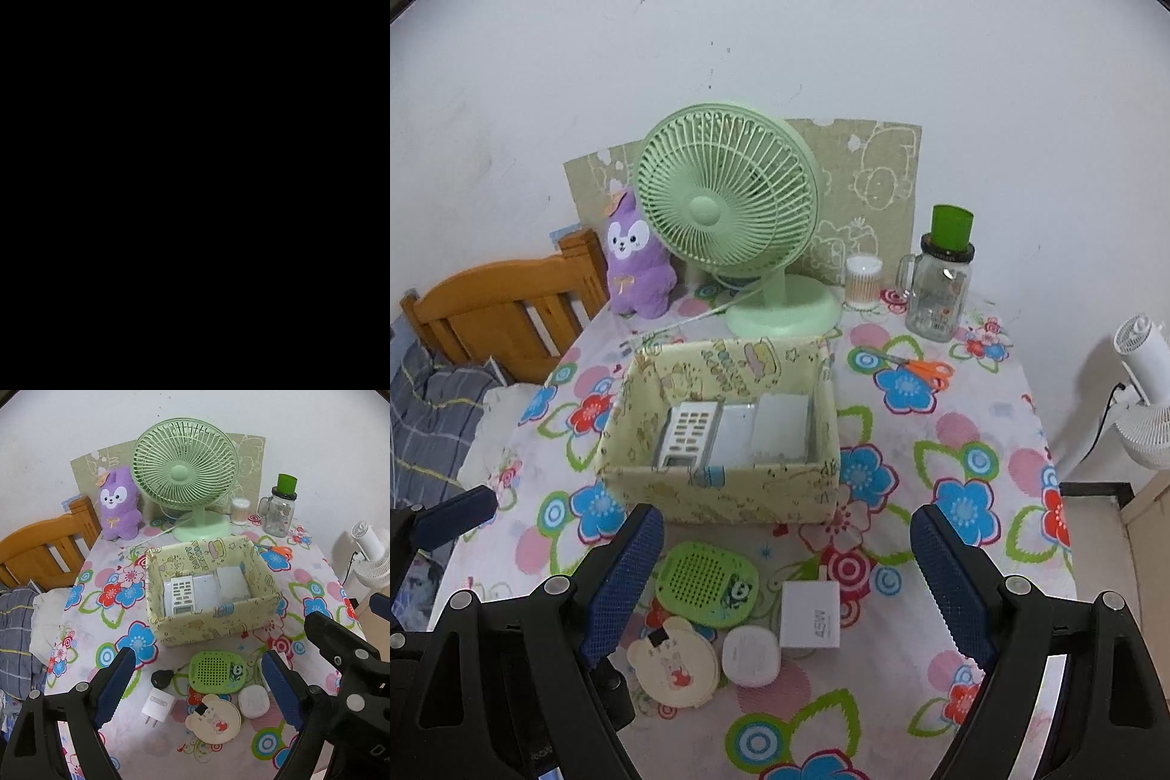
Question: Along the optical axis, what's the offset from the white charger block at (812, 613) to point (637, 415)?
Answer: Approximately 3.9 inches.

Question: How much distance separates the camera from the counter at (980, 420)?
Answer: Approximately 15.2 inches.

Question: What distance separates the white charger block at (812, 613) from the counter at (980, 420)?
Answer: Approximately 11.4 inches.

Question: When you look at this picture and think about how far things are from the camera, which would you say is nearer, point (601, 384) or point (1061, 436)?
Answer: Point (601, 384).

